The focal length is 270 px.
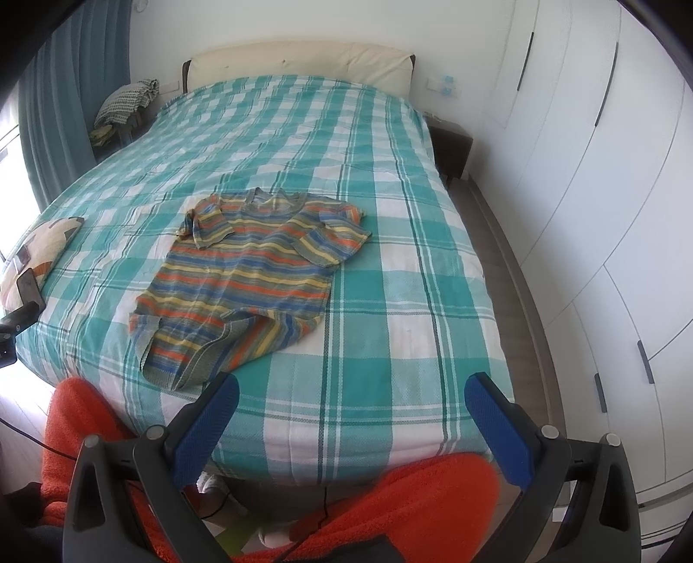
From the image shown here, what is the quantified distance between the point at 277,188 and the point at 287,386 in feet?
1.683

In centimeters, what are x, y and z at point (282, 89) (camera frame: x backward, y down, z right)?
(-121.4, -125.4, -40.7)

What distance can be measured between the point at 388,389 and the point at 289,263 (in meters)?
0.286

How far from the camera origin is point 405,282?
0.481 m

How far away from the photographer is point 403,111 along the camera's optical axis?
1295 mm

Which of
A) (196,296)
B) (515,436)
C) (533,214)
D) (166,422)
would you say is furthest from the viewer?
(533,214)

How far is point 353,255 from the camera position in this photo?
1.692ft

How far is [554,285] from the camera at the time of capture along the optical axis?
916 millimetres

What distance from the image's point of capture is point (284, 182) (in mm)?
661

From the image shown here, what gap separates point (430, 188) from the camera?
708mm

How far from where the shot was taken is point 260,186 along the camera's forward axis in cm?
64.1

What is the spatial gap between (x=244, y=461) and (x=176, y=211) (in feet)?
2.004

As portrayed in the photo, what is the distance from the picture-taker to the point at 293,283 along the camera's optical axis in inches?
18.11

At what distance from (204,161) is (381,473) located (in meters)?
1.054

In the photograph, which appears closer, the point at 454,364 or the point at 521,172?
the point at 454,364

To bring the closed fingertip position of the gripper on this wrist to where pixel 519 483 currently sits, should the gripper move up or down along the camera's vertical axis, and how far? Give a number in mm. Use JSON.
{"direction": "down", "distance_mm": 21}

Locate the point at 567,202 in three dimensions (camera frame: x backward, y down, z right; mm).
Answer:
(-816, -411, 944)

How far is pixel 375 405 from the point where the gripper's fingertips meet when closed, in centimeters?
25.2

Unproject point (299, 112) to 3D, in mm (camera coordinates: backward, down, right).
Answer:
(-1159, -985, -265)

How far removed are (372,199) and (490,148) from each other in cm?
152.6

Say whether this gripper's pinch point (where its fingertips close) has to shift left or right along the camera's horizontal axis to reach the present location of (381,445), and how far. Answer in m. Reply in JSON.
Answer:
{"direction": "right", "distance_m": 0.043}

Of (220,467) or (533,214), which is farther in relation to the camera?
(533,214)

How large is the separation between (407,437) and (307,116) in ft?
4.633

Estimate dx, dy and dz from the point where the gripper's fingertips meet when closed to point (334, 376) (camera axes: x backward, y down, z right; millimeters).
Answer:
(-239, 76, -22)

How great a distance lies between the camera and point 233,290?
16.88 inches

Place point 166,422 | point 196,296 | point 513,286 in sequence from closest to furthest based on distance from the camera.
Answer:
point 166,422, point 196,296, point 513,286

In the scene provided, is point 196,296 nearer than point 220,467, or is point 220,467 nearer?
point 220,467
